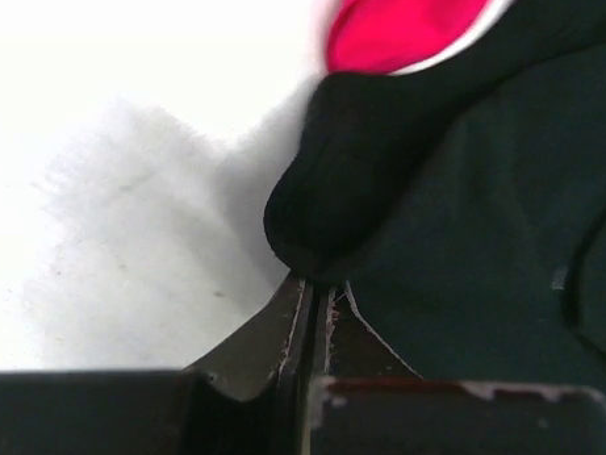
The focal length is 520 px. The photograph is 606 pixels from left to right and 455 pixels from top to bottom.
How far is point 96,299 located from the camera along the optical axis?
17.0cm

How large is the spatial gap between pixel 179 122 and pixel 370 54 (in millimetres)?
67

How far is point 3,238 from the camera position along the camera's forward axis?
0.518 feet

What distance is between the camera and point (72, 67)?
15.4 cm

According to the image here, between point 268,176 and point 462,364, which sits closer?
point 268,176

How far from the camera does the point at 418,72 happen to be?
18.4cm

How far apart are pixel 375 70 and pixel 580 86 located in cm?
9.3

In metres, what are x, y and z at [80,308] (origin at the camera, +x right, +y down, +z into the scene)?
(-0.071, 0.026, 0.169)

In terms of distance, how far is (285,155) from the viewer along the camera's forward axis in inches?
7.10

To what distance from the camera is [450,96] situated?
0.621ft

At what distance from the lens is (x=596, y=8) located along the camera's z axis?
7.93 inches

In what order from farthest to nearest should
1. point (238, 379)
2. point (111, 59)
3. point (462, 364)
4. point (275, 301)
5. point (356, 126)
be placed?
point (462, 364) > point (356, 126) > point (111, 59) > point (275, 301) > point (238, 379)

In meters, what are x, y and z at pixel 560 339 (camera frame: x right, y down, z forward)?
(0.122, 0.053, 0.237)

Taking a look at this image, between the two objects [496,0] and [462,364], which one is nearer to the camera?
[496,0]

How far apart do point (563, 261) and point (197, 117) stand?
0.17m

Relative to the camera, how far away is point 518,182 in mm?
208

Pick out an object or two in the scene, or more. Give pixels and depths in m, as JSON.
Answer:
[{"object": "pinched black cloth", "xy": [352, 184], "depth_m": 0.181}]

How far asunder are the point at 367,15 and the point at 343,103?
30 mm
